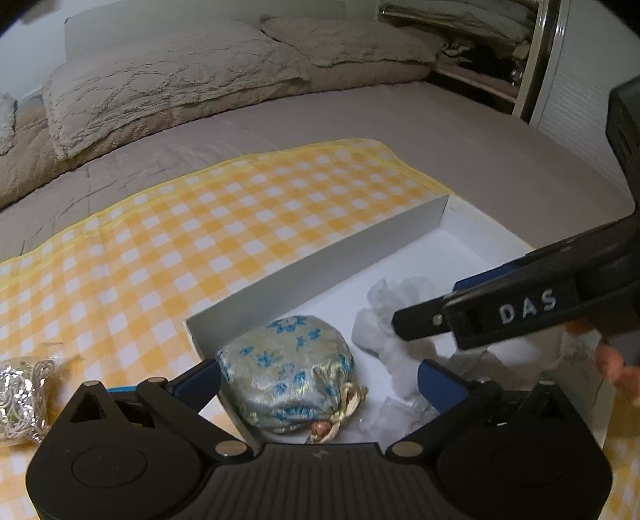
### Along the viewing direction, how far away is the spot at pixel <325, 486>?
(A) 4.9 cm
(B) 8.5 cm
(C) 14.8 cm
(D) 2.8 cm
(A) 4.9 cm

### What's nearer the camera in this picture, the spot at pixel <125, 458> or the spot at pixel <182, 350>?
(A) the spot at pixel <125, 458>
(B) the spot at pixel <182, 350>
(A) the spot at pixel <125, 458>

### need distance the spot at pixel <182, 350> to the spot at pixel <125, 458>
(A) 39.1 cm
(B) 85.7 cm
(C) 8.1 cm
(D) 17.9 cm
(D) 17.9 cm

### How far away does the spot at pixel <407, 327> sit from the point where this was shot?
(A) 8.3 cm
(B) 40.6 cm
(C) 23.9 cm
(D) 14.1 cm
(D) 14.1 cm

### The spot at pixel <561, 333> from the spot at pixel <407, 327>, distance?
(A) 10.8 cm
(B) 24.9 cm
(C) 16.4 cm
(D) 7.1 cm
(B) 24.9 cm

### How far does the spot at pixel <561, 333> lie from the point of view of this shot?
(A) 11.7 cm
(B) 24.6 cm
(B) 24.6 cm

